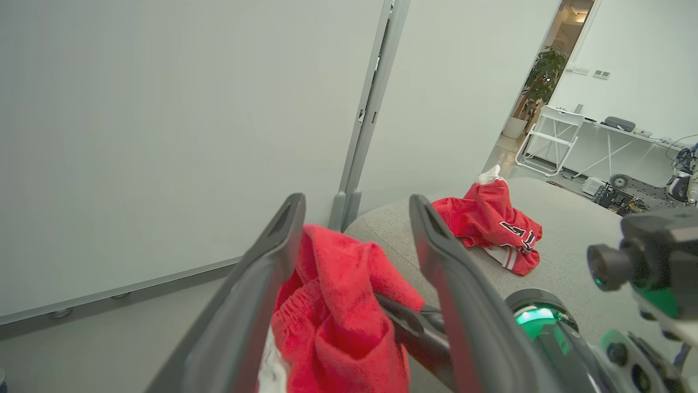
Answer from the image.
Query: Is point (264, 141) more remote from the camera than point (451, 163)?
Result: Nope
Query: Point (110, 250) — depth? Use cm.
Result: Looks like 49.9 cm.
Query: Of the two, point (323, 272) and point (277, 262), which one is farther back?
Result: It's point (323, 272).
Query: From the viewpoint of this shot, is point (353, 344) under 20 cm away?
Result: Yep
Query: How far into the scene is point (265, 183), counting from the camera? Use cm.
Result: Estimated at 66.0 cm.
Query: Next, the distance between point (353, 344) and point (451, 163). Use cm.
Result: Roughly 121.4 cm.
